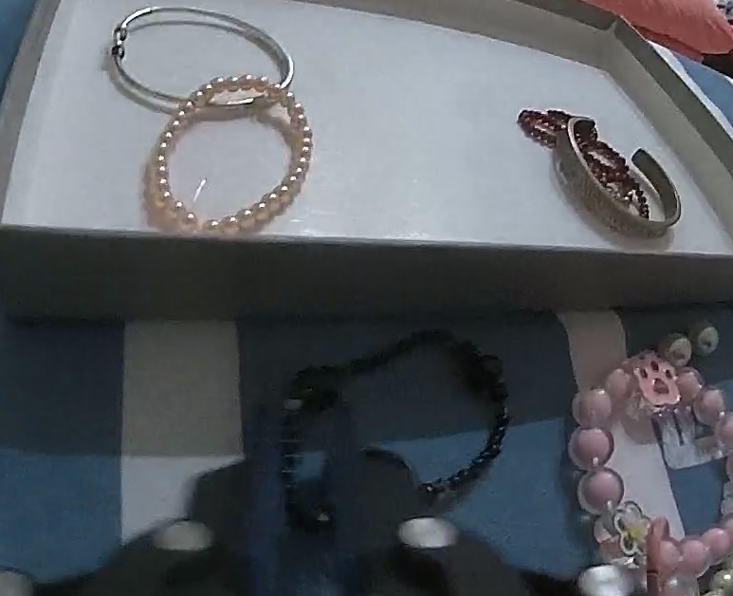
Input: How far is the surface at [691, 298] from where the picture was taken? Reply in plain English.
Output: That's 206 mm.
Input: Depth ordering question: the surface at [493, 78] in front of the surface at [712, 274] relative to the camera?
Output: Nope
Input: What's the camera depth reading for the surface at [354, 126]? Reply in plain English.
Output: About 208 mm.
